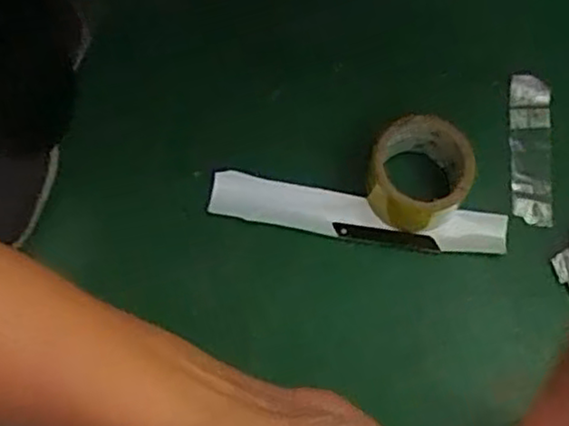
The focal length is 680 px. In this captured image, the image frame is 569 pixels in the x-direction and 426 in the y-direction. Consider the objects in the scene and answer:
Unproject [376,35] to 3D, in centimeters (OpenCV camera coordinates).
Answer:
(10.4, -20.0, 76.2)

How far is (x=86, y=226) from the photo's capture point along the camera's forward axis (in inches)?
26.72

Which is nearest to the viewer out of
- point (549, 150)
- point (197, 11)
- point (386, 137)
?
point (386, 137)

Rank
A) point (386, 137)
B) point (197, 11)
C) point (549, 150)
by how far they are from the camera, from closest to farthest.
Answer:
point (386, 137) < point (549, 150) < point (197, 11)

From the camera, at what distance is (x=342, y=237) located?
64.9 cm

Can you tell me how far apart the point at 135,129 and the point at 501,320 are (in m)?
0.417

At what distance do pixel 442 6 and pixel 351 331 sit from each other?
1.218 feet

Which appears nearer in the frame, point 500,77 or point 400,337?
point 400,337

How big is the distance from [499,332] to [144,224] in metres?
0.370

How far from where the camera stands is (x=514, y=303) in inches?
24.50

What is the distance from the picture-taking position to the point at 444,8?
738 millimetres

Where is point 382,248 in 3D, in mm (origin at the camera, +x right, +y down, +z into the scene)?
(94, 34, 644)

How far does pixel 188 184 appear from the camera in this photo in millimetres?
741

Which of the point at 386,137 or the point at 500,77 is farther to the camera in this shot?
the point at 500,77

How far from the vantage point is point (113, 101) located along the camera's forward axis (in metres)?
0.713

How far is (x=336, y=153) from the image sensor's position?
773 mm

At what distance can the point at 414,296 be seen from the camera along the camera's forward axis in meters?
0.632

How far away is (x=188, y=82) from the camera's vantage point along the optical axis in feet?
2.457

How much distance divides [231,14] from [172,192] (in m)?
0.209

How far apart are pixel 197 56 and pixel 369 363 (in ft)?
1.242

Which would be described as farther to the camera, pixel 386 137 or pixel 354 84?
pixel 354 84

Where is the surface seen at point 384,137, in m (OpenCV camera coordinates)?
(0.091, -0.069, 0.614)

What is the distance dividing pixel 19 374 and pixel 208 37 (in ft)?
1.743
